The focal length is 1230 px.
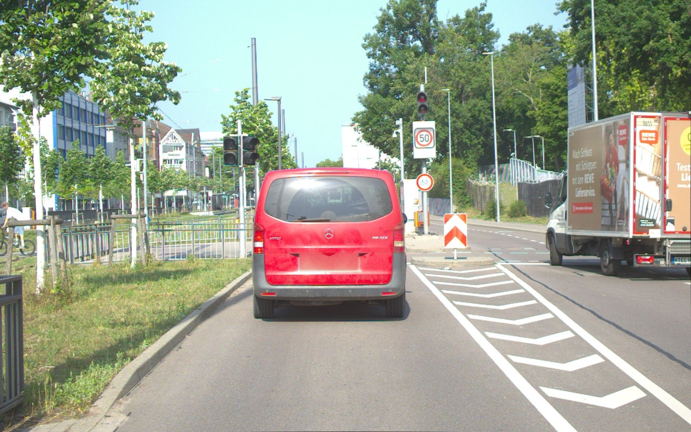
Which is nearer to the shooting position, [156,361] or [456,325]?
[156,361]

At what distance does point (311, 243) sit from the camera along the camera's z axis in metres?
14.1

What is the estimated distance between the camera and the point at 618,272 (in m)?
23.5

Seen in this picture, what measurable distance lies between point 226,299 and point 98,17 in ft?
13.8

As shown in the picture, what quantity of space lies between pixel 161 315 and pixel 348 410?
20.9ft

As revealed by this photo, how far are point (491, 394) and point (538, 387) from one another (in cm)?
47

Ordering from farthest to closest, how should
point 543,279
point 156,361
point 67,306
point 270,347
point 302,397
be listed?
point 543,279 → point 67,306 → point 270,347 → point 156,361 → point 302,397

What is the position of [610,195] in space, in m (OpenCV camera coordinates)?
(5.15, -0.31, 23.76)

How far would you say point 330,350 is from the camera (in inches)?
479

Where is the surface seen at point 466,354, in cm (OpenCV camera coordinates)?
(120, 138, 1196)

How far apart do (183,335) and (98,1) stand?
21.4ft

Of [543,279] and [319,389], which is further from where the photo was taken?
[543,279]

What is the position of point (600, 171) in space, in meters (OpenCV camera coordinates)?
(5.08, -0.80, 24.35)

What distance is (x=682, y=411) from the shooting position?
859 centimetres

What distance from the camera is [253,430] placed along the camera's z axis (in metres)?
8.12

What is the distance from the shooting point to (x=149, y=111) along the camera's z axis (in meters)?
25.6

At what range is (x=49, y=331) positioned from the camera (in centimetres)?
1374

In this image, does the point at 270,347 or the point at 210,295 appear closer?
the point at 270,347

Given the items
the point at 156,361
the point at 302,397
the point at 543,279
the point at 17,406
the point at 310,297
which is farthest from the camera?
the point at 543,279

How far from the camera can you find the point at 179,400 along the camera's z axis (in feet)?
30.4

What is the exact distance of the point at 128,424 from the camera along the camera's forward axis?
27.3 ft

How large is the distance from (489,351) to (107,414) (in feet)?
15.9

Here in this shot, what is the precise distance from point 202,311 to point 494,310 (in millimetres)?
3841
